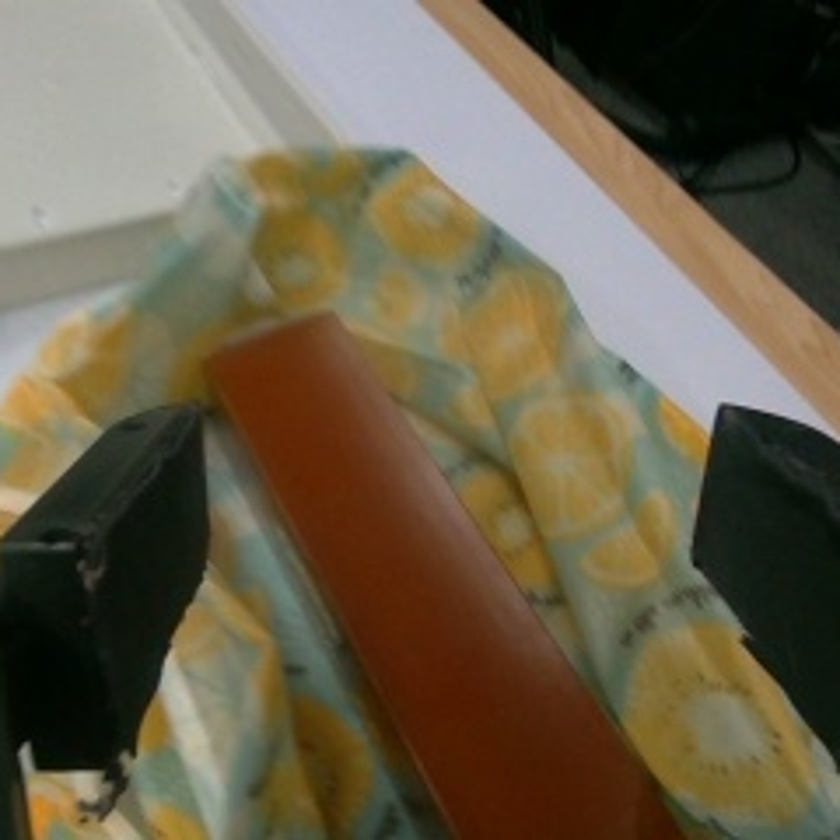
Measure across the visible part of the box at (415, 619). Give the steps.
True span ≈ 4.7 cm
Endpoints: (359, 658), (498, 563)
Apparent span = √((498 − 359)² + (658 − 563)²) = 168 px
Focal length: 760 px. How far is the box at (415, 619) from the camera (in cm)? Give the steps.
Distance = focal length × true span ÷ apparent span = 760 × 4.7 ÷ 168 = 21.3 cm
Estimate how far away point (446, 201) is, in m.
0.28
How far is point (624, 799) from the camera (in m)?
0.18
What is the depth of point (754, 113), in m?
1.64
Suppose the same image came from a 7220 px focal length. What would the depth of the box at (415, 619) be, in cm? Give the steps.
Distance = focal length × true span ÷ apparent span = 7220 × 4.7 ÷ 168 = 202.0 cm
